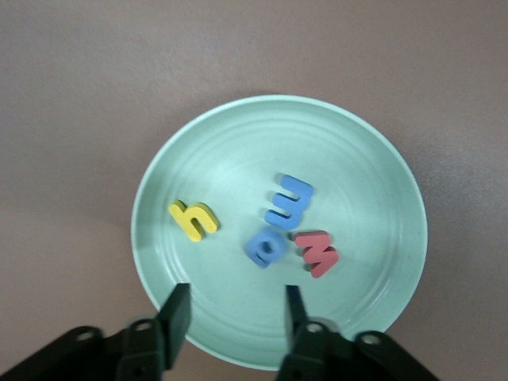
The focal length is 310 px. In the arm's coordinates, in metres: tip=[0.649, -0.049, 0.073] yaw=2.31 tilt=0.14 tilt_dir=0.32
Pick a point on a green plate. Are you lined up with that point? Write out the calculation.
Green plate: at (226, 160)
Going straight down, the gripper lands at: (247, 256)
Error right in the picture ≈ -0.013 m
Error up in the picture ≈ 0.073 m
Picture right, in the arm's axes = (cos(yaw), sin(yaw)) = (cos(2.31), sin(2.31)) = (-0.674, 0.739)
Picture up, in the arm's axes = (-sin(yaw), cos(yaw)) = (-0.739, -0.674)
Move = error right · picture right + error up · picture up = -0.013 · (-0.674, 0.739) + 0.073 · (-0.739, -0.674) = (-0.045, -0.059) m
Target = tip + move = (0.649, -0.049) + (-0.045, -0.059) = (0.604, -0.108) m
Distance to move = √((-0.045)² + (-0.059)²) = 0.074 m
Lined up (within 0.02 m)? 0.074 ≥ 0.02, so no
